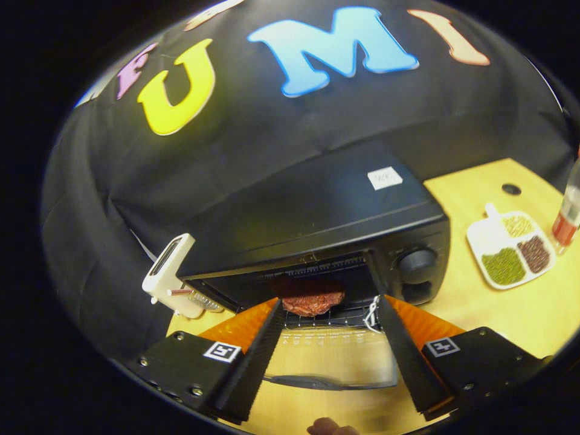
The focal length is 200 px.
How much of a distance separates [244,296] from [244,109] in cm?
44.3

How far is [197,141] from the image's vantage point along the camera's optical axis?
444 mm

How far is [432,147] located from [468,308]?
15.76 inches

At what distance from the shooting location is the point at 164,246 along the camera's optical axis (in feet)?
1.854

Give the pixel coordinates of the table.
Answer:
[547, 302]

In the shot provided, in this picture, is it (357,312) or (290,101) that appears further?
(290,101)

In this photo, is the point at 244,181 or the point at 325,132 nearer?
the point at 325,132

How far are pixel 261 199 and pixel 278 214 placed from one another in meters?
0.078

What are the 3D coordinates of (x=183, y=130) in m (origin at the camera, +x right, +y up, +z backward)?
(-0.306, 0.265, -0.426)

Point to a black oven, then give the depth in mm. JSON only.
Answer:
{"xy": [325, 223], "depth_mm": 176}

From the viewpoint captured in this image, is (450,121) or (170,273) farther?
(170,273)

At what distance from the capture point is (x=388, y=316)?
0.103 meters

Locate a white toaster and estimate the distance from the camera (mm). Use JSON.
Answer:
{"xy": [167, 274], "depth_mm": 404}

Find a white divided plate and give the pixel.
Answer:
(508, 249)

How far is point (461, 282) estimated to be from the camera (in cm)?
18.9

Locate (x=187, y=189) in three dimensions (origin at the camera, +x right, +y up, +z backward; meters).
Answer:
(-0.316, 0.096, -0.528)

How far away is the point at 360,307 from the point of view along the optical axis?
0.214 meters

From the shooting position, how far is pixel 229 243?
0.779 ft

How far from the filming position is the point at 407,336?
6.9cm

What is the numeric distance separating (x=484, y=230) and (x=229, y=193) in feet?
1.966

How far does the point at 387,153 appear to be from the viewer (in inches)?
9.50
